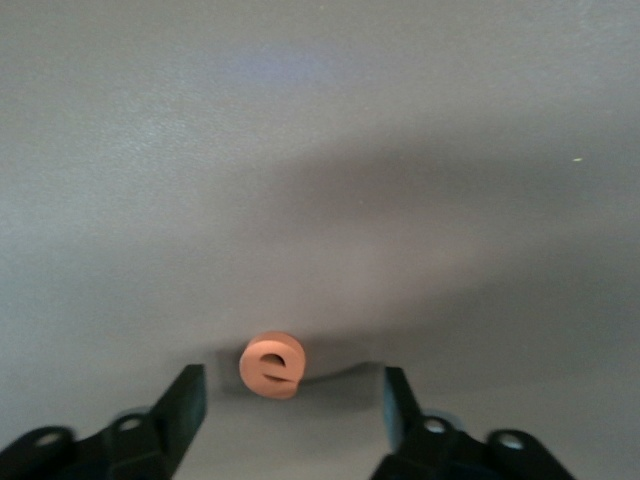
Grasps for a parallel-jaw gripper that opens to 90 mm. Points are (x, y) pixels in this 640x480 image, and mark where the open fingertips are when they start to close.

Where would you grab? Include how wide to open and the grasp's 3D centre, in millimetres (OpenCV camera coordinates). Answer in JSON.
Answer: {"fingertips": [[218, 343], [328, 379]], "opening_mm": 48, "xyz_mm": [-20, 50, 160]}

